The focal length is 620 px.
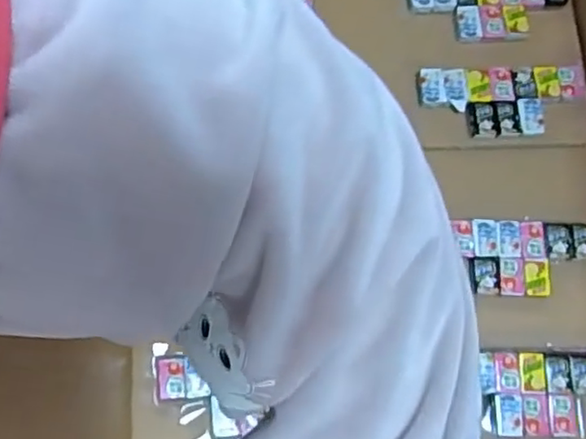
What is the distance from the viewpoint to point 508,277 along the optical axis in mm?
435

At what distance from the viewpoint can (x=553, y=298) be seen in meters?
0.44

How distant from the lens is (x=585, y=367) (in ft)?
1.36

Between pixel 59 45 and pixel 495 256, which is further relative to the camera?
pixel 495 256

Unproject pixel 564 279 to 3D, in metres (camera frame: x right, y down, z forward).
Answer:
(0.188, 0.042, 0.440)

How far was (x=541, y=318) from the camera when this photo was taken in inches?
17.11

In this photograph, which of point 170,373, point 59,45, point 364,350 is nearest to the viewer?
point 59,45

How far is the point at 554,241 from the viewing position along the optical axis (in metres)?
0.44

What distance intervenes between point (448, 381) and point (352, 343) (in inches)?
1.56

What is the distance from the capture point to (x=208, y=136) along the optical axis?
122 mm

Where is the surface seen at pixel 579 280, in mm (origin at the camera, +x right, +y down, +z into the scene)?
(198, 42, 440)

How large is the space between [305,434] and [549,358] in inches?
10.94

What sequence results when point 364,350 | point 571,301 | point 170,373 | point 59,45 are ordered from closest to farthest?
point 59,45, point 364,350, point 170,373, point 571,301

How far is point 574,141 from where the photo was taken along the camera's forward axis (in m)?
0.46

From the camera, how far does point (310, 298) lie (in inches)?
6.36

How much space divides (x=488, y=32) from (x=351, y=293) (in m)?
0.37

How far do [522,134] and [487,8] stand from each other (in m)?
0.10

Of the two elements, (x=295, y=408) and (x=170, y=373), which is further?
(x=170, y=373)

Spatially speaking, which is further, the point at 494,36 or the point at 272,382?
the point at 494,36

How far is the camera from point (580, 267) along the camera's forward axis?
1.451 feet

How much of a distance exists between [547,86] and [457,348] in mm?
327

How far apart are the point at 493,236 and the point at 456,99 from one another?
0.10 metres

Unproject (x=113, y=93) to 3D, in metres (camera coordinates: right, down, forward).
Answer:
(-0.032, -0.023, 0.109)
